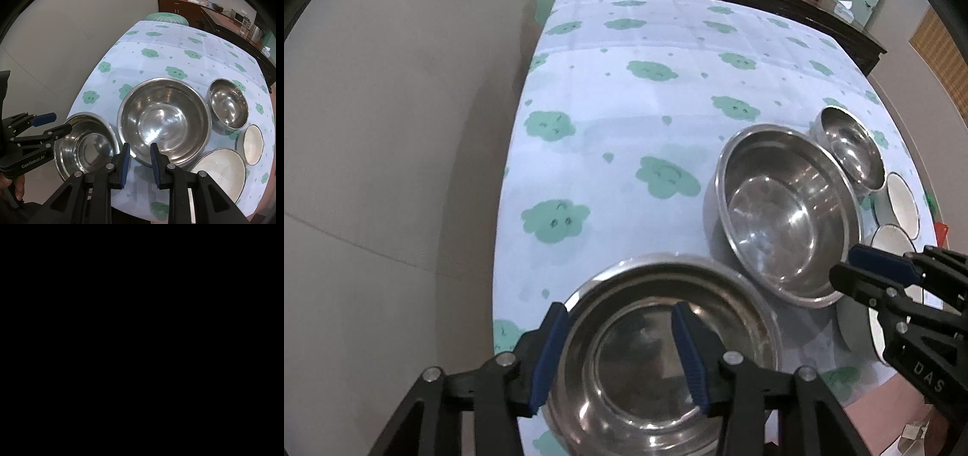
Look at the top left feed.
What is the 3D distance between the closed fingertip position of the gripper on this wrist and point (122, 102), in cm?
10.3

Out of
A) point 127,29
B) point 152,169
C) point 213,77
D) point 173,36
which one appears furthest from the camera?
point 127,29

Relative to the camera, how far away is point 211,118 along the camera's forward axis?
16.4cm

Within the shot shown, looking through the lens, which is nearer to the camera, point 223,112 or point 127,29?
point 223,112

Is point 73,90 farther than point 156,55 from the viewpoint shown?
Yes

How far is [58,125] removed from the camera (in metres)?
0.476

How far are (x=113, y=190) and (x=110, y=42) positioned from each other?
930 mm

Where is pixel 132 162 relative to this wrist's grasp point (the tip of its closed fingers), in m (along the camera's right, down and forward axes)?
(-0.016, 0.060, 0.088)

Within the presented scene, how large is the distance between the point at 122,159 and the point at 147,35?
0.484 m

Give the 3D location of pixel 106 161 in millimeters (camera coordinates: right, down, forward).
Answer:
(-75, 99, 220)

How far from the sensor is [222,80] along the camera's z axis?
0.187 m

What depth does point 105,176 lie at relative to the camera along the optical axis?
2.50 inches

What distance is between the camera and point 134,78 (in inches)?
11.23

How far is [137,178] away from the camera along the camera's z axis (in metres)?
0.204

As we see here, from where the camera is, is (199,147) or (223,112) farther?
(223,112)

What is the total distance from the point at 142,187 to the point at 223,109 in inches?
10.20

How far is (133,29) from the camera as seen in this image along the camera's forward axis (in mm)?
395

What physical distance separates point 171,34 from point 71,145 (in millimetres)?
560

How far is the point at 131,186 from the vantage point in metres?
0.198

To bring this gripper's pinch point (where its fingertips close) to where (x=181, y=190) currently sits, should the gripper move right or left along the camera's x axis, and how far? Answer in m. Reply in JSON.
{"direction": "right", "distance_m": 0.024}

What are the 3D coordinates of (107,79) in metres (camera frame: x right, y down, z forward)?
(-0.096, -0.121, 0.300)

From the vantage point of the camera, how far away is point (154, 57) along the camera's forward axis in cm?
30.2

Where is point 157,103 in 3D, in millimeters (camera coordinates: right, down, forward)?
(42, -36, 246)

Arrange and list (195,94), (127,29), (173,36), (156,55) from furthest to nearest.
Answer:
(127,29) > (173,36) > (156,55) > (195,94)

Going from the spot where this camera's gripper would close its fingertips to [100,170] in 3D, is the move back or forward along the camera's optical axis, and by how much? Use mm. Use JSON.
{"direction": "back", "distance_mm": 60}

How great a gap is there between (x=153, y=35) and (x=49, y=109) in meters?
0.612

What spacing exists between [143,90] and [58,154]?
25.2cm
